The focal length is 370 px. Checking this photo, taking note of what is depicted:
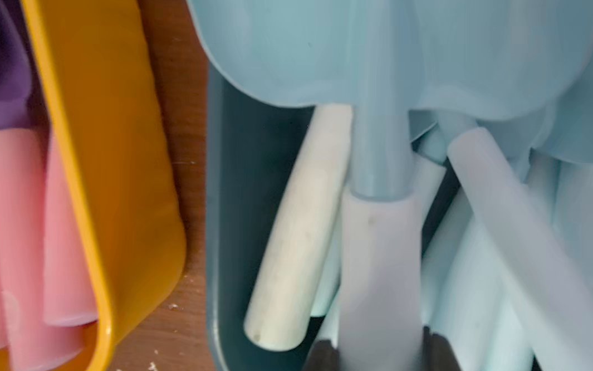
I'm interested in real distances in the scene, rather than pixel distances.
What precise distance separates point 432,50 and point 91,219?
0.147 metres

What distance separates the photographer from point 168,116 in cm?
22.6

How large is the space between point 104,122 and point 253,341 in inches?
4.32

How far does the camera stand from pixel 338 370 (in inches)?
3.39

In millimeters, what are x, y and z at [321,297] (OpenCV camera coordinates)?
(12, 42, 158)

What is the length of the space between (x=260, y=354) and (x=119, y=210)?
87mm

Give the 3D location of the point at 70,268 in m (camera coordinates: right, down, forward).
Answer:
(-0.101, 0.034, 0.195)

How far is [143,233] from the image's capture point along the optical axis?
20.2cm

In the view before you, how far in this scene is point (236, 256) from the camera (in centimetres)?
14.9

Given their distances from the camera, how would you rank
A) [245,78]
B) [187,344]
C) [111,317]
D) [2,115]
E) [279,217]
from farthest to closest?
1. [187,344]
2. [2,115]
3. [111,317]
4. [279,217]
5. [245,78]

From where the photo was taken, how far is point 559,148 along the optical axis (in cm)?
12.0

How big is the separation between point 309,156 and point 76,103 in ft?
0.317

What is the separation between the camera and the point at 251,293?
0.514ft

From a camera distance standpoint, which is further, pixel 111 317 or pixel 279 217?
pixel 111 317

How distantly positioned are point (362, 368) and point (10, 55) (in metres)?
0.217

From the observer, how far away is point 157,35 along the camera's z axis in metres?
0.216

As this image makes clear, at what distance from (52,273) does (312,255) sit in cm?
12.8

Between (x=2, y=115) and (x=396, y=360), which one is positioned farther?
(x=2, y=115)

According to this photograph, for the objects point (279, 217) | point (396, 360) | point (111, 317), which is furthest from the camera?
point (111, 317)

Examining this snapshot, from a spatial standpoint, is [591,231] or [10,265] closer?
[591,231]

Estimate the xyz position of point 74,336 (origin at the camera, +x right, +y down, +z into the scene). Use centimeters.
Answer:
(-10.5, 6.7, 20.9)

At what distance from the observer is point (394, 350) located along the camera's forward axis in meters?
0.074

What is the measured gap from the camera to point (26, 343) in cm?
20.5
